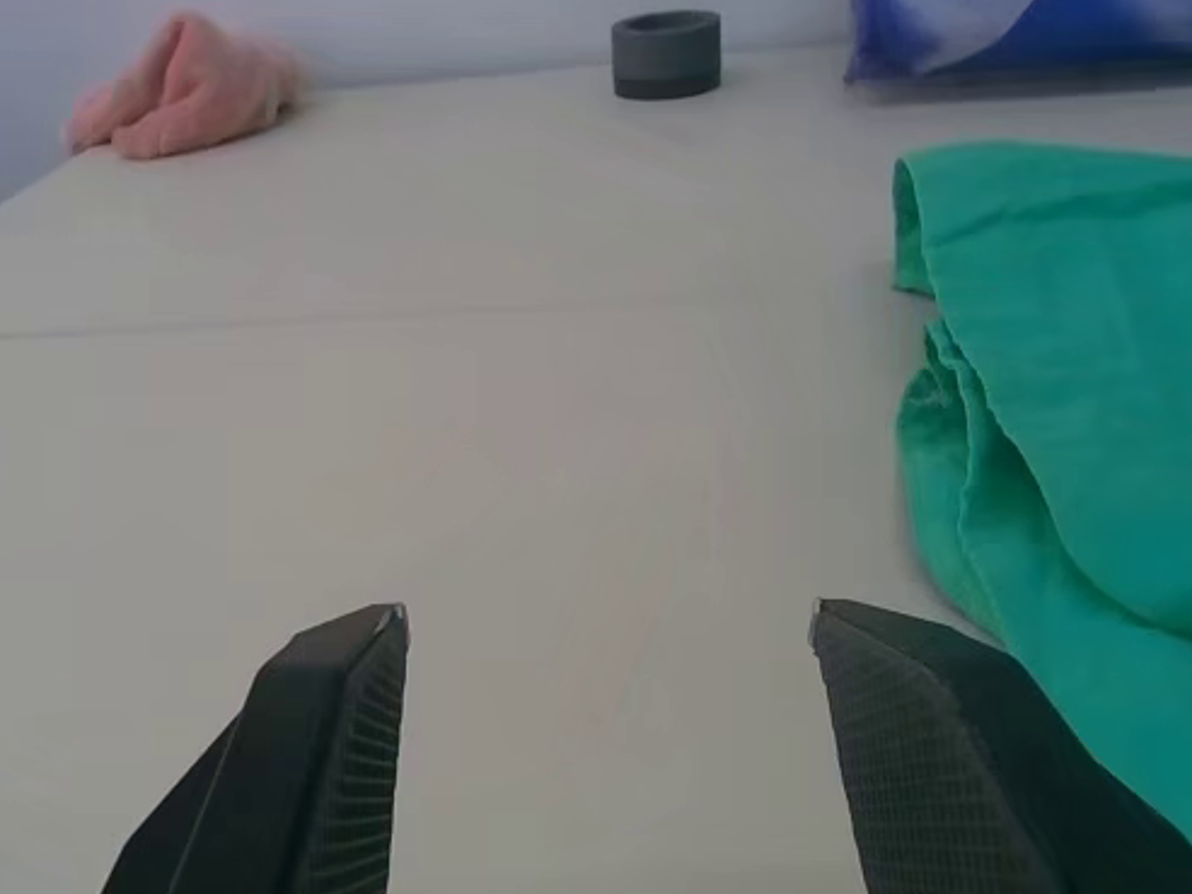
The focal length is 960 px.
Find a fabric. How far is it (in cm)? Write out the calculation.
Position in the image: (206, 85)
Edge pixels: (161, 30), (197, 148)
Size in pixels = sqrt((197 - 161)^2 + (148 - 30)^2) = 123 px
Real size ≈ 7.1 cm
Distance = focal length * real size / size in pixels = 960 * 7.1 / 123 = 55.4 cm
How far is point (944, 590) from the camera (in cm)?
19.9
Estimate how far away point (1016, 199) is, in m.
0.28
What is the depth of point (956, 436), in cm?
22.4
